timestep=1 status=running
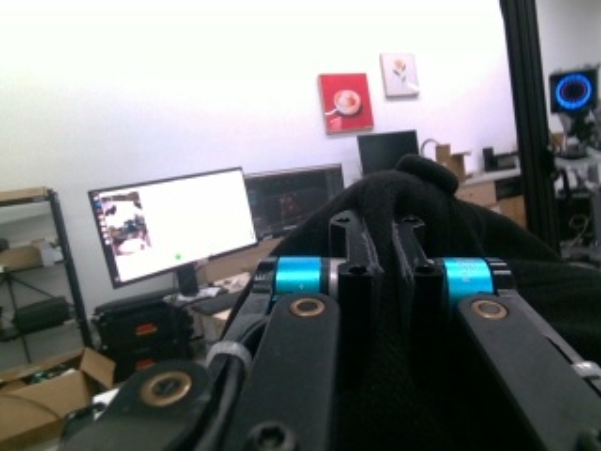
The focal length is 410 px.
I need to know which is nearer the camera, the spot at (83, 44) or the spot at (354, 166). spot at (83, 44)
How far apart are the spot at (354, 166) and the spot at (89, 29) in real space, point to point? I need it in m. 2.17
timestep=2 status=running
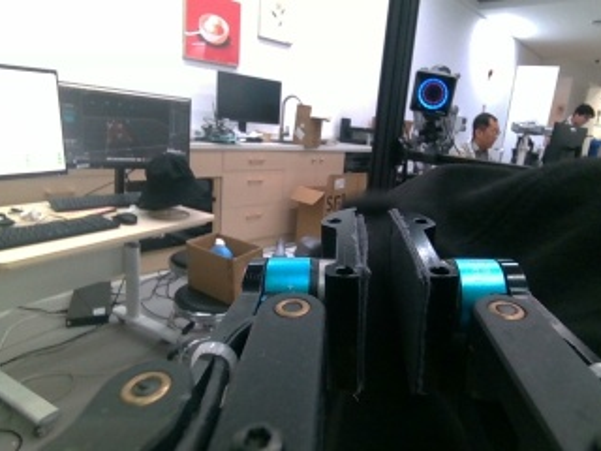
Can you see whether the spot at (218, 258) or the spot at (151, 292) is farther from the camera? spot at (151, 292)
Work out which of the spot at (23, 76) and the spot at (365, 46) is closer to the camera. spot at (23, 76)
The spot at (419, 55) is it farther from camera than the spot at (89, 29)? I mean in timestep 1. yes
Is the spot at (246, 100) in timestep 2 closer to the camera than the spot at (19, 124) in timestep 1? no
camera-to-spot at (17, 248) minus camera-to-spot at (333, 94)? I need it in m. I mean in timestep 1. -0.95
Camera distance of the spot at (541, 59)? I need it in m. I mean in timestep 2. 5.88
